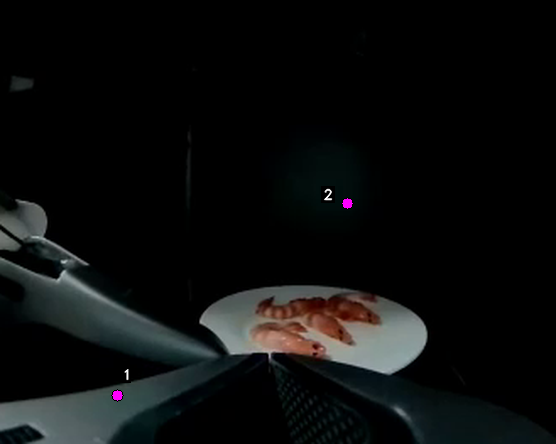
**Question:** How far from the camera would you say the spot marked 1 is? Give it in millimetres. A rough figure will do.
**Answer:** approx. 44mm

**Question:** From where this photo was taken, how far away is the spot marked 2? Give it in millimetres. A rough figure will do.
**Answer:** approx. 330mm

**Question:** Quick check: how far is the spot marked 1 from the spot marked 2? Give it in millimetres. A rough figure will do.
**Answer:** approx. 319mm

